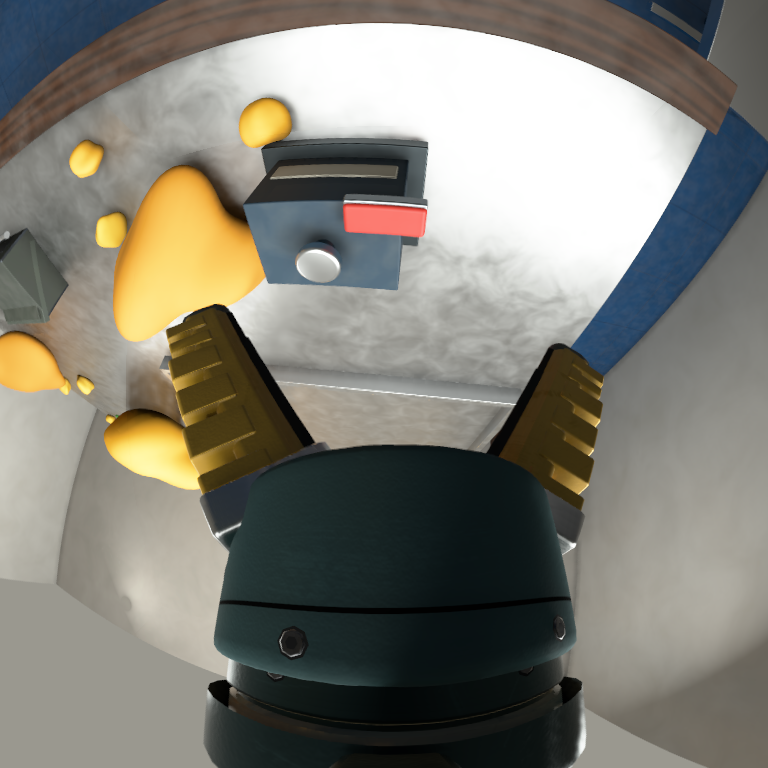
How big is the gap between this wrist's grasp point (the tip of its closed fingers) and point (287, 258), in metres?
0.253

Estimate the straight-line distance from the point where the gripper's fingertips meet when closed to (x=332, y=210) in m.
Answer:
0.208

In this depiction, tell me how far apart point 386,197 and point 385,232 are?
3.1 centimetres

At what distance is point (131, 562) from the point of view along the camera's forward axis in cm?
176.8

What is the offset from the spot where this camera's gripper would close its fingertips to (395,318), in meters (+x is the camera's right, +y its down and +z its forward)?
(0.018, -0.107, 0.464)

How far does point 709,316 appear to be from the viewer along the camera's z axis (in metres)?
0.991

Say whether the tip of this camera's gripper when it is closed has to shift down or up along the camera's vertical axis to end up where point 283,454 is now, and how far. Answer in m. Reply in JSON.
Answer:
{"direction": "down", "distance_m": 0.025}

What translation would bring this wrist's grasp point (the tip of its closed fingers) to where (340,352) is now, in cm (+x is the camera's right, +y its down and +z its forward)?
(-9.6, -5.7, 58.1)

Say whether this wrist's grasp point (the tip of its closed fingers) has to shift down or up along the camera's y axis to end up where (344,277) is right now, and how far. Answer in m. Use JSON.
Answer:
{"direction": "up", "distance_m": 0.102}

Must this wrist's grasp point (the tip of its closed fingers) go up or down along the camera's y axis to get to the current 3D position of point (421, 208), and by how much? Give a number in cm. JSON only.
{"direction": "up", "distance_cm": 13.1}

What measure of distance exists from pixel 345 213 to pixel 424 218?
6.6 cm

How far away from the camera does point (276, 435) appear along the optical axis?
0.066 m

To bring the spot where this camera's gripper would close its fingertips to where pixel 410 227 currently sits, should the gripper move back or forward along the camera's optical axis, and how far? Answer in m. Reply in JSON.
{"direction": "forward", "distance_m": 0.136}

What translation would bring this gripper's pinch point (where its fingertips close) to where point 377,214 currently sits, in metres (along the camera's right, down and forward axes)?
(-0.008, -0.128, 0.128)

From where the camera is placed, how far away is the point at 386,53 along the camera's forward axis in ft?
0.673

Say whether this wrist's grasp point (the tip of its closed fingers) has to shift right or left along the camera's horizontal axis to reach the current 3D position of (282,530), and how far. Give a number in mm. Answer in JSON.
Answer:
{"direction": "left", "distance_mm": 17}

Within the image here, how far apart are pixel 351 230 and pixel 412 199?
59mm

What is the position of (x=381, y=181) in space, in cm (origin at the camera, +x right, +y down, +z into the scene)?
(-0.2, -19.1, 27.0)

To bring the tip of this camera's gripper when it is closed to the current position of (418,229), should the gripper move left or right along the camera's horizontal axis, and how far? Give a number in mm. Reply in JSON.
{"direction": "right", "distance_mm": 26}

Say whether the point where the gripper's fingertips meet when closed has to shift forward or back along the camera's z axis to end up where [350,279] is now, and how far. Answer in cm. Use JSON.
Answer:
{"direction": "forward", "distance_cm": 21.9}
